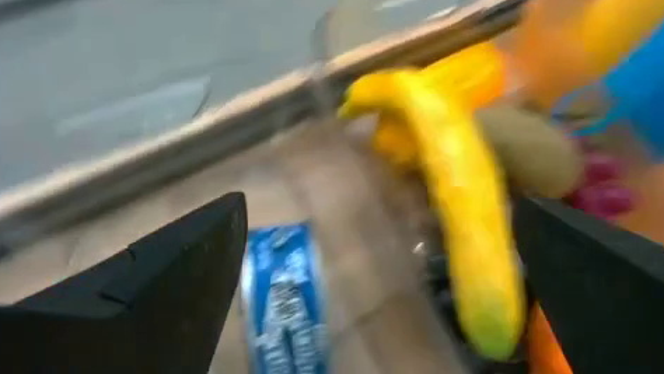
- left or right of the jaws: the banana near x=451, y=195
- Right, as far as I can tell.
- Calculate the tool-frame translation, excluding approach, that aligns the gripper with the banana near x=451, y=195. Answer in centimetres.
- Move the gripper 4.1 centimetres right and 4.7 centimetres down.
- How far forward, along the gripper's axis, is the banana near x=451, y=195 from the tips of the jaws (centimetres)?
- The banana near x=451, y=195: 9.3 centimetres.
